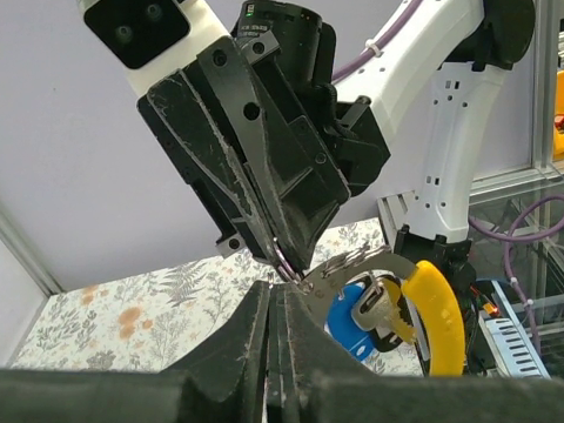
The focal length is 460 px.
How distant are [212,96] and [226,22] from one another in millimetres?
554

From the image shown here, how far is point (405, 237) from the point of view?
545 millimetres

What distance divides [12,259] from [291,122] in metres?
0.910

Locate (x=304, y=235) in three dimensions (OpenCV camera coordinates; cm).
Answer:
(1.0, 1.0, 19.7)

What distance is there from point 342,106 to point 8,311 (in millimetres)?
831

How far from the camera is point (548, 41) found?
0.711 m

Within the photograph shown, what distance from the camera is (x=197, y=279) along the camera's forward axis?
0.859 m

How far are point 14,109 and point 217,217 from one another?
0.718 m

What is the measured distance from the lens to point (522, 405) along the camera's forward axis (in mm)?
32

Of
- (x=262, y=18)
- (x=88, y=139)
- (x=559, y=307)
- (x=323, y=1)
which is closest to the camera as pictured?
(x=262, y=18)

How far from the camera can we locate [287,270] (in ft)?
0.547

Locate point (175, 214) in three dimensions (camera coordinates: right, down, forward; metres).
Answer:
(-0.212, 0.006, 0.911)

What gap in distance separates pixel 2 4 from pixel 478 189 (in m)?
0.842

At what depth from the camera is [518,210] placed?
0.771 meters

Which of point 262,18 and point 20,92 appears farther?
point 20,92

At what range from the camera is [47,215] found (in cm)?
91.5

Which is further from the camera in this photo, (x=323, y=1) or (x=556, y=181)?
(x=556, y=181)

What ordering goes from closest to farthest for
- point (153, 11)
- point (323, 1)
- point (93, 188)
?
1. point (153, 11)
2. point (323, 1)
3. point (93, 188)

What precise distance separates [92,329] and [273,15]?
720 mm

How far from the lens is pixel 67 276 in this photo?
1001 mm

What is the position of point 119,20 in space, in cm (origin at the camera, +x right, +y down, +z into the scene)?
(-7.9, -9.3, 22.5)

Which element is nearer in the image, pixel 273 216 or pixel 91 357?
pixel 273 216

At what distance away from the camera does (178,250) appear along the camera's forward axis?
960 millimetres
